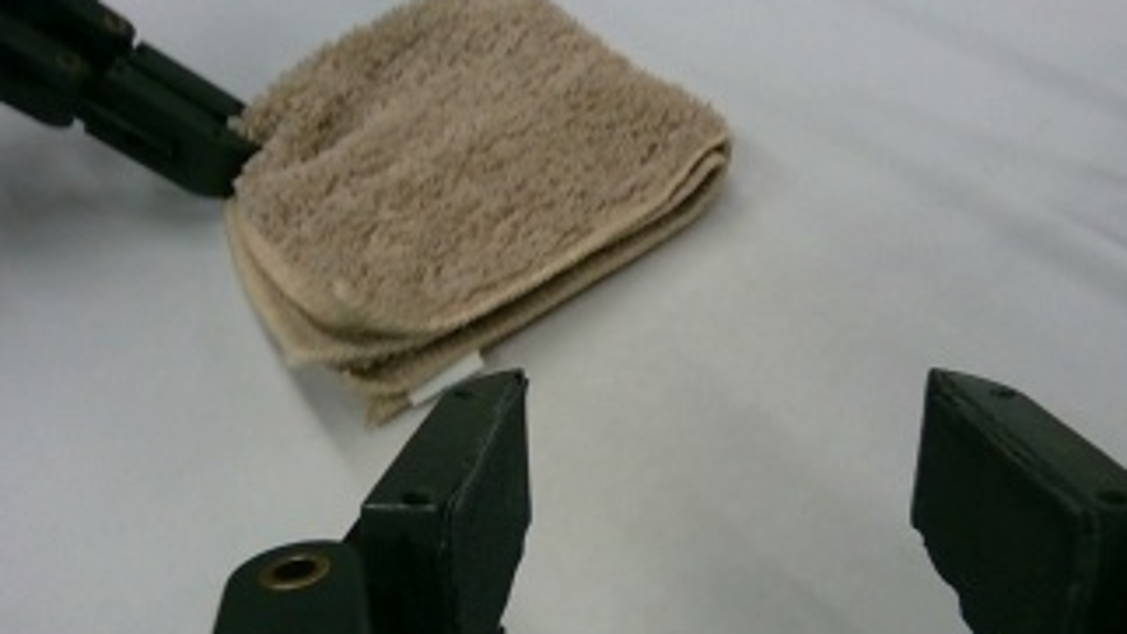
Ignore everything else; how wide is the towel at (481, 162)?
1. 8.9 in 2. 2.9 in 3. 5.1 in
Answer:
3
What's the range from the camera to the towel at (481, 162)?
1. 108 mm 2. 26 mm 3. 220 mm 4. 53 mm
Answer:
3
